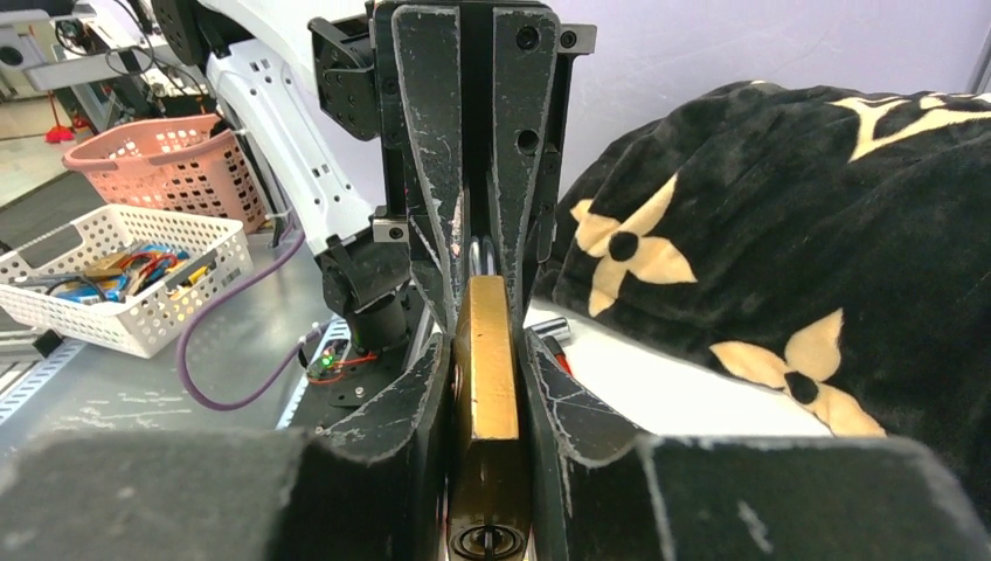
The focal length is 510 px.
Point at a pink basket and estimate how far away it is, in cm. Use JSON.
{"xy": [153, 164], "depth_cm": 76.0}
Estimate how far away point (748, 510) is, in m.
0.031
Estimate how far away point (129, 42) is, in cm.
66.9
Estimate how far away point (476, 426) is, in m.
0.089
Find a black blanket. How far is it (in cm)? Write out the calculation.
Position in the image: (773, 244)
Endpoints: (764, 384), (911, 94)
Size in pixels = √((911 − 764)² + (384 − 94)²) = 325 px
Real size ≈ 26.4 cm
Distance from the camera = focal length × real size ÷ size in pixels = 510 × 26.4 ÷ 325 = 41.4 cm
